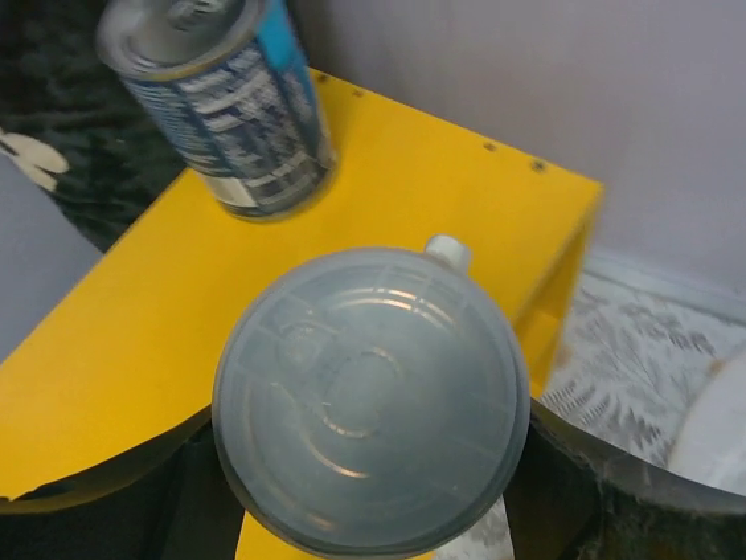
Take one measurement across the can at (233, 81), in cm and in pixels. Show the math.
Physical size ≈ 7.8 cm
Edge pixels: (166, 136), (292, 33)
Size in the image = √((292 - 166)² + (136 - 33)²) = 163 px
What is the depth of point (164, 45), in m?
0.227
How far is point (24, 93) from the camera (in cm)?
38.1
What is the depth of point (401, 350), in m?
0.101
